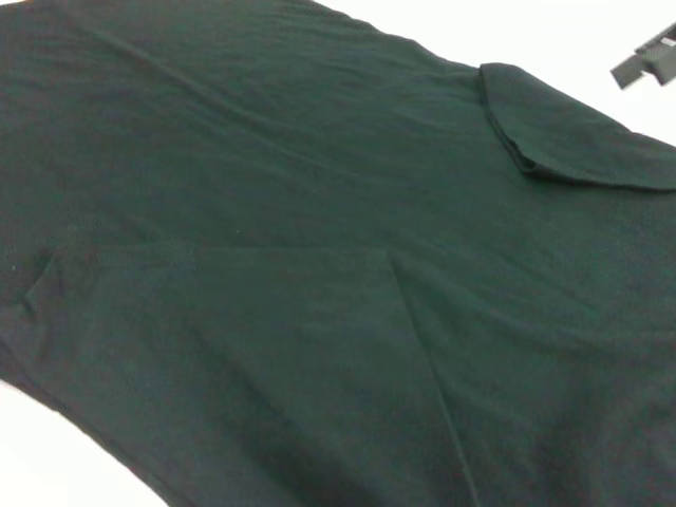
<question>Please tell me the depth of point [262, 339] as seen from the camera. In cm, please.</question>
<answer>approx. 29.5 cm</answer>
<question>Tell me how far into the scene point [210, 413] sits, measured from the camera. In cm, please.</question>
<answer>approx. 26.2 cm</answer>
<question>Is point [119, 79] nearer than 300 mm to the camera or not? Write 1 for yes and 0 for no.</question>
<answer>0</answer>
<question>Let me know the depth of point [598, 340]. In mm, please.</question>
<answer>approx. 319 mm</answer>
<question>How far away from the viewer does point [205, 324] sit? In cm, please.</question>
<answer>approx. 29.9 cm</answer>
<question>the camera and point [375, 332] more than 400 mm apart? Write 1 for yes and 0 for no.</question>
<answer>0</answer>
